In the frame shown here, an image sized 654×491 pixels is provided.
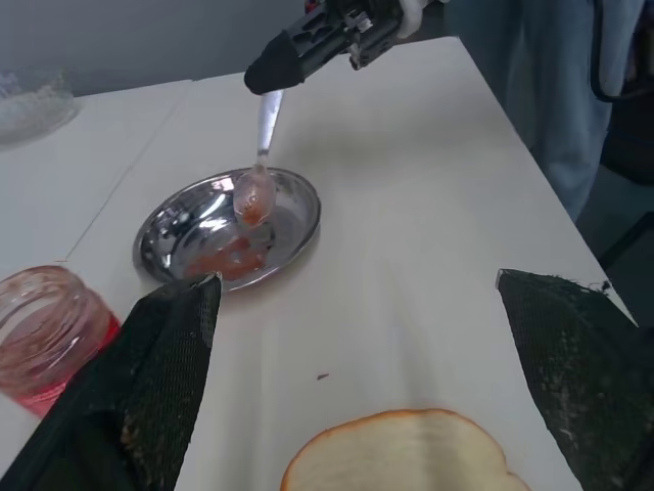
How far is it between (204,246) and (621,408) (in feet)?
0.941

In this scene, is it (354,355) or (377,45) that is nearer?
(354,355)

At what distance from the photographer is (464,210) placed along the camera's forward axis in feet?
0.956

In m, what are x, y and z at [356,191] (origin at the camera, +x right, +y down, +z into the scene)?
(0.022, -0.045, 0.328)

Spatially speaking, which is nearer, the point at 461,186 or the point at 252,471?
the point at 252,471

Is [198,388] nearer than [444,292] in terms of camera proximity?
Yes

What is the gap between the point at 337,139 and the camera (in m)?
0.394

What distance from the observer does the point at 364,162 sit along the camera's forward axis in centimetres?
35.8

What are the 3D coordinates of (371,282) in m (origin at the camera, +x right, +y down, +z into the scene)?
(0.027, 0.023, 0.255)

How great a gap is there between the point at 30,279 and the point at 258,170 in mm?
162

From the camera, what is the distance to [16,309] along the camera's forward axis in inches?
6.83

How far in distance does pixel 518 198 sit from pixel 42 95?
61.0cm

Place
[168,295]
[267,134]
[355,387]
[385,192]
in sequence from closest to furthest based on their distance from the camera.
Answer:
[168,295] → [355,387] → [267,134] → [385,192]

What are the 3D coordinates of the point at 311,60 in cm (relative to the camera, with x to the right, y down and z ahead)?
(-1.1, -11.6, 25.0)

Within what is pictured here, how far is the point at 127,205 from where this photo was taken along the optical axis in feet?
1.230

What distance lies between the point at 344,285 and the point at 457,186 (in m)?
0.127

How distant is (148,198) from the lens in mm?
376

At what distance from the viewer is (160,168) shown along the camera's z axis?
16.52 inches

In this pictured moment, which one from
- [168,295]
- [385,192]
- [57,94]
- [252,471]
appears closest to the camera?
[168,295]

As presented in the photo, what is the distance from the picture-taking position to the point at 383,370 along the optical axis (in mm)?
209

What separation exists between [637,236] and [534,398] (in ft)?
3.721

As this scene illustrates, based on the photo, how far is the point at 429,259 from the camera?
26.1 centimetres

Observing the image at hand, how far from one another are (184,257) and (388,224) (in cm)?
15.4
